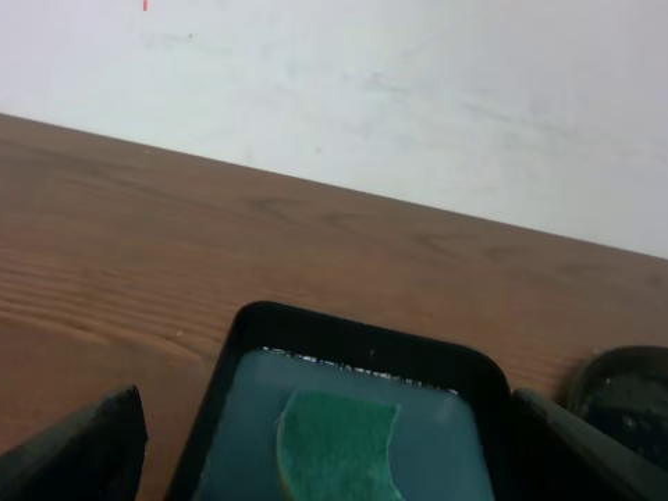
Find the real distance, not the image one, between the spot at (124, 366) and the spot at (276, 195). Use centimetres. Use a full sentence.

The real-world distance between the spot at (124, 366) and the spot at (276, 195) is approximately 29.2 cm.

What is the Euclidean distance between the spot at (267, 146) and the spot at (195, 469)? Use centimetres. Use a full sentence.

The straight-line distance between the spot at (267, 146) and the spot at (195, 469) is 41.4 cm.

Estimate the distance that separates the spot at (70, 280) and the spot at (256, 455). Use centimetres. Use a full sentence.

As the crow flies, the spot at (70, 280) to the spot at (256, 455) is 20.1 cm.

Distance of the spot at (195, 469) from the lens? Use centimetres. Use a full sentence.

From where the picture was taken, the spot at (195, 469) is about 23.0 cm away.

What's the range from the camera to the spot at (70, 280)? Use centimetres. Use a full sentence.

The spot at (70, 280) has a depth from the camera of 33.9 cm.

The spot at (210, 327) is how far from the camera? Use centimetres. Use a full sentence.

The distance from the camera to the spot at (210, 327) is 33.3 cm.

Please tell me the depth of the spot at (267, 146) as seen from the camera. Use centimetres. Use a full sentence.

The distance between the lens and the spot at (267, 146) is 56.5 cm.

